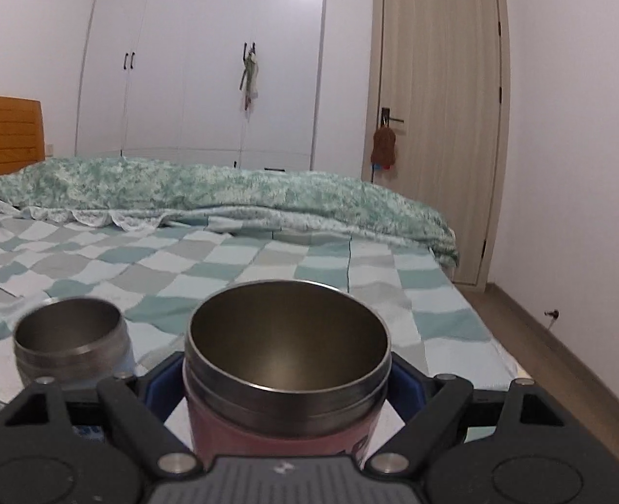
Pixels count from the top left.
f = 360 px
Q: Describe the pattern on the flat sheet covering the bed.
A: Green, grey and white checks
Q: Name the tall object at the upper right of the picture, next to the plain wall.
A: It is a closed wooden door.
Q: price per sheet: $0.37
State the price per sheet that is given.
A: The price per sheet is $0.37.
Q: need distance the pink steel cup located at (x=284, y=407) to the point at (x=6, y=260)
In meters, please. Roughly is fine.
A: 0.8
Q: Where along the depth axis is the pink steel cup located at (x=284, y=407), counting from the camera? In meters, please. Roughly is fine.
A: 0.1
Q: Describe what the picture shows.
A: A black gripper is positioned around an open metal-rimmed cup, with another cup to its left, in a bedroom with a bed, white cabinets and a wooden door.
